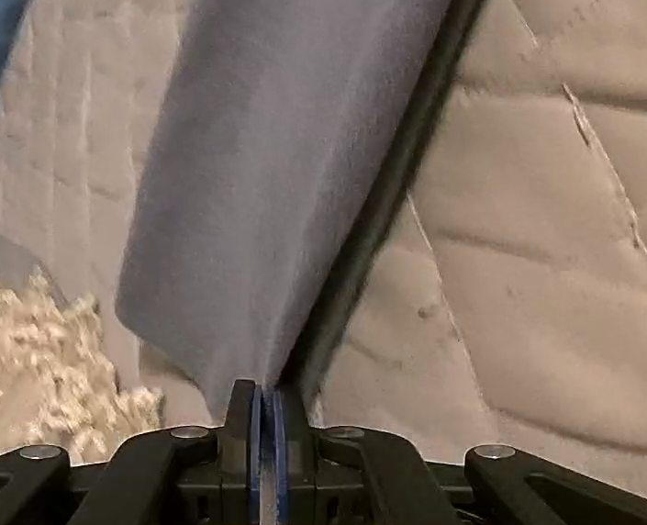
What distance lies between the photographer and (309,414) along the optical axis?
18.3cm

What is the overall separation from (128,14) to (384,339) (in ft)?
0.859

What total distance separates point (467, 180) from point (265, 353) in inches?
2.70

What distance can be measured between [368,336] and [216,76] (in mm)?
91

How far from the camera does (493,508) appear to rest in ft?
0.288

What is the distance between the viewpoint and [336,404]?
6.96 inches

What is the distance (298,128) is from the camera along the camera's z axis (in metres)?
0.180

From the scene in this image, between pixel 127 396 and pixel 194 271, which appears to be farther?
pixel 127 396

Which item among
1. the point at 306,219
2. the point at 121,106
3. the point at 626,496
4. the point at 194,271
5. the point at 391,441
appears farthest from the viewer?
the point at 121,106

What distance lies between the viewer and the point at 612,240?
0.134 metres

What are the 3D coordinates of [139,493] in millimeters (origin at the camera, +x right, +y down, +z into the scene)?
(-24, 31, 84)

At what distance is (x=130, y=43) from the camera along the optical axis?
33.0 centimetres

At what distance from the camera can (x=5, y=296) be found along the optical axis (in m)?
0.385

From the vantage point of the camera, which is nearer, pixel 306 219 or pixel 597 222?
pixel 597 222

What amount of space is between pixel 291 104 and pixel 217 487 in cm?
11.4

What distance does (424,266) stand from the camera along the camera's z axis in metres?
0.165

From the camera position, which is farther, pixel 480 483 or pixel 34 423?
pixel 34 423

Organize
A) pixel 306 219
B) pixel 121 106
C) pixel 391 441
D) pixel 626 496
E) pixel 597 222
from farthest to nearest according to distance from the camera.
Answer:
pixel 121 106
pixel 306 219
pixel 597 222
pixel 391 441
pixel 626 496

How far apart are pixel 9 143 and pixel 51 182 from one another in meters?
0.112

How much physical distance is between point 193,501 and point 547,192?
99mm

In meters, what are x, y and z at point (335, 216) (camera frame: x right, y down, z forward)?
(0.003, -0.011, 0.169)

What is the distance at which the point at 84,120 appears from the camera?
1.172ft

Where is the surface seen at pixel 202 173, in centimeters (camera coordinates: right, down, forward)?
(-3.7, -2.7, 20.7)
